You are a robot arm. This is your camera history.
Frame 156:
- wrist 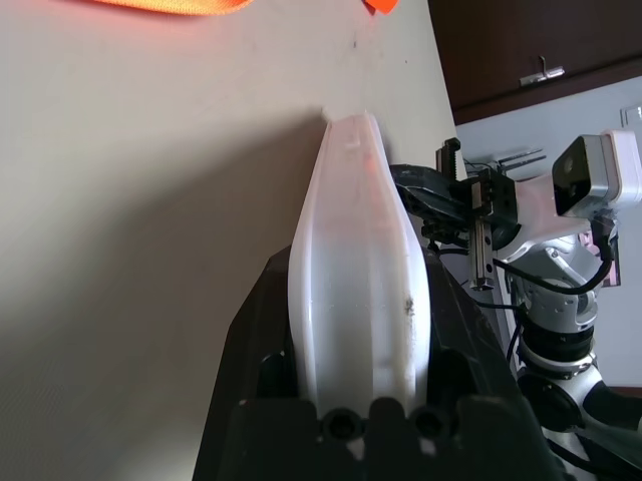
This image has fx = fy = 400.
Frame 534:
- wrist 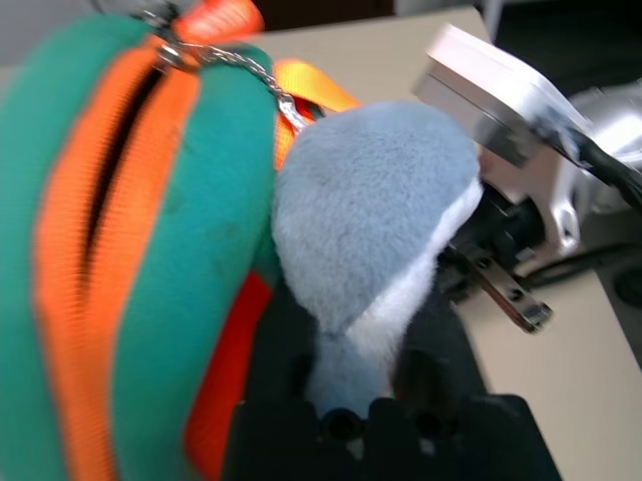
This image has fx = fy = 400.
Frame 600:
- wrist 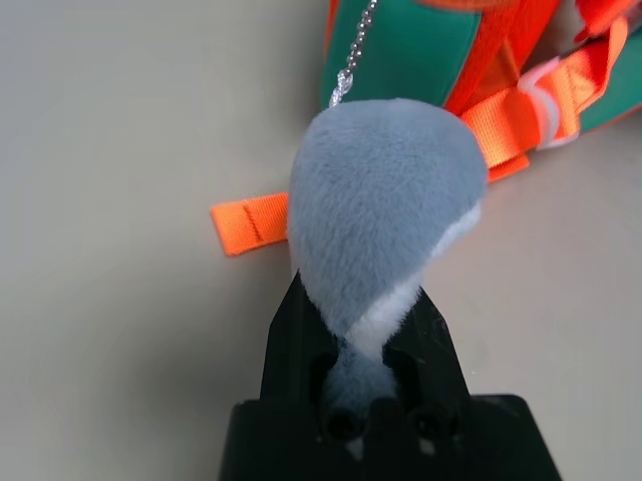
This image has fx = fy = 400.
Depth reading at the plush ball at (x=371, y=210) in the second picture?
0.097 m
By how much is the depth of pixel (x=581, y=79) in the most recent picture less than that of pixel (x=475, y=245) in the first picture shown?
0.145 m
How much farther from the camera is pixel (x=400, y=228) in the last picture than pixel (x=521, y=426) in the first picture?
0.027 m
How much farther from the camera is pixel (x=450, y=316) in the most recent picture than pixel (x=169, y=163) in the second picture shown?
0.051 m
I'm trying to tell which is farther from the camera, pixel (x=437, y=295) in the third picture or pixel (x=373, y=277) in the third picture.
pixel (x=437, y=295) in the third picture
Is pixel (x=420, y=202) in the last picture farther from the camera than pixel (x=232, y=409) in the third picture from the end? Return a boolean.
true
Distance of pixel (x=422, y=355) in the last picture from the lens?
0.079 m
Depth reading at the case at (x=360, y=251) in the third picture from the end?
0.083 m
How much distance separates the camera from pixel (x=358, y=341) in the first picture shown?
0.078 m
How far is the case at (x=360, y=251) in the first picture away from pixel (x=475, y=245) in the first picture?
0.248 m
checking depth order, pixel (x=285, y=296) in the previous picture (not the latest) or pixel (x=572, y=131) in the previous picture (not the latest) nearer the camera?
pixel (x=285, y=296) in the previous picture (not the latest)
